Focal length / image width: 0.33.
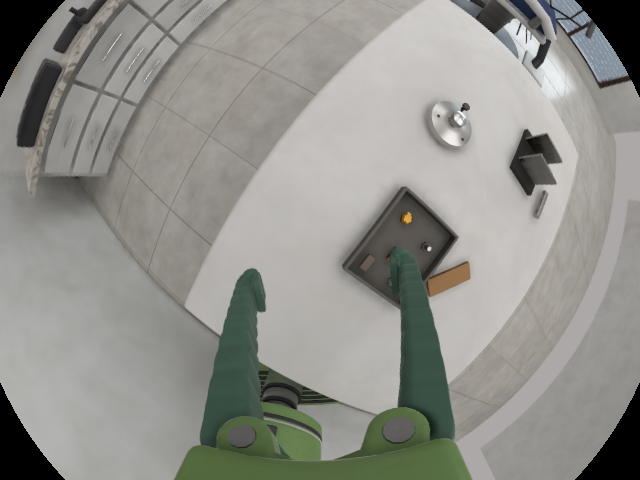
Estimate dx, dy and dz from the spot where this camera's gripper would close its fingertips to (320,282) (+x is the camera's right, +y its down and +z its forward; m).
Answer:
(-0.005, 0.057, 0.244)

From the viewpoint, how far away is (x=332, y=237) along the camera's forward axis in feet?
1.492

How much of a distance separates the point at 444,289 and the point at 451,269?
0.175 feet

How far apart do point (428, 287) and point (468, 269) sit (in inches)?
4.89

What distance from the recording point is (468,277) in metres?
0.448

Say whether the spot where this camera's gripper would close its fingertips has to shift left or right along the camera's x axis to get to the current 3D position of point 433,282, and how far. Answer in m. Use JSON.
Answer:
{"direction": "right", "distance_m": 0.268}

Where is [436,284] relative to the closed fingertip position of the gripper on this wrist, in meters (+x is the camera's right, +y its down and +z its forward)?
(0.278, 0.069, 0.223)

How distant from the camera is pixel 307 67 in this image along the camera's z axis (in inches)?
41.92

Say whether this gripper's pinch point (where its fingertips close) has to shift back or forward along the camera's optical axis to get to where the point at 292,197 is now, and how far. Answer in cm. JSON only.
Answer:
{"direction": "forward", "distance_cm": 21.2}

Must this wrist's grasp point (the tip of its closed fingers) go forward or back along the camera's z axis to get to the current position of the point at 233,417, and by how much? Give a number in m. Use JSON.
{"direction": "back", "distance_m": 0.180}

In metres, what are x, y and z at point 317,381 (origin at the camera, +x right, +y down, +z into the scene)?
(-0.007, 0.424, 0.535)

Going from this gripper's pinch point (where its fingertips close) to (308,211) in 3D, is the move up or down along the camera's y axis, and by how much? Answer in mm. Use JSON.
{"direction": "up", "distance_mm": 100}

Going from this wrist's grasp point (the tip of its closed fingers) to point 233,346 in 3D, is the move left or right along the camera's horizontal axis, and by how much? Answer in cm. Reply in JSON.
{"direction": "left", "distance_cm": 5.3}

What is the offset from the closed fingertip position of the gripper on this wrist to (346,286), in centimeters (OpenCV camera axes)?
(5.4, 6.7, 24.4)

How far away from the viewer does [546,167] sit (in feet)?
0.964

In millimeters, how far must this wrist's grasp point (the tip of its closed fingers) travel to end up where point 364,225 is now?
245

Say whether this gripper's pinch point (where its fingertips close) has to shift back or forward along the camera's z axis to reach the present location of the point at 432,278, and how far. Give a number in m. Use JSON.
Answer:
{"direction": "forward", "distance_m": 0.221}

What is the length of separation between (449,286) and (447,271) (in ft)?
0.139

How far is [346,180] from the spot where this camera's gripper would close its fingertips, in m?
0.265

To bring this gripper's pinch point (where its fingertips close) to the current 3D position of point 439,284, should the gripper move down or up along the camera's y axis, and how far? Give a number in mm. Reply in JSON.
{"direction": "down", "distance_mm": 70}
